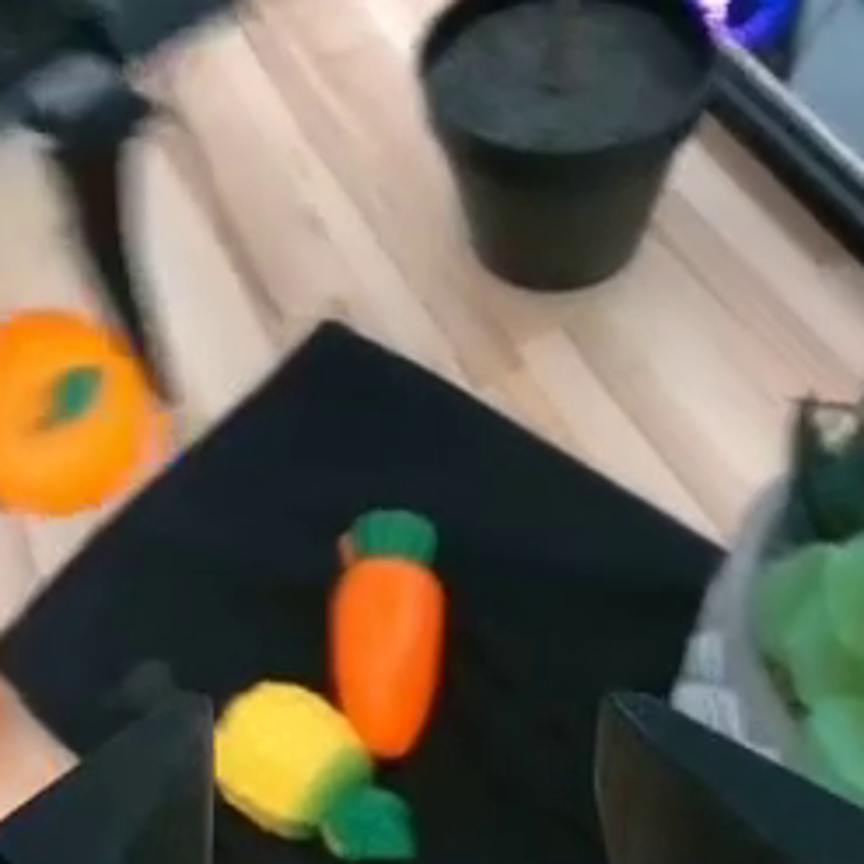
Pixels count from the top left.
Question: If the orange ball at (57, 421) were picked up and set down at the carrot, which way would it have moved across the image: left or right?
Answer: Right.

Question: As seen in the frame, should the orange ball be carried up or down to reach the succulent pot at (561, 131)?
Answer: Up.

Question: For the orange ball to reach the carrot, which depth direction relative to the camera is needed: farther or closer?
Answer: Farther.

Question: Would a robot that picked up the succulent pot at (561, 131) and carried it to the white pot at (725, 690) need to move it farther from the camera or closer to the camera?
Answer: Closer.

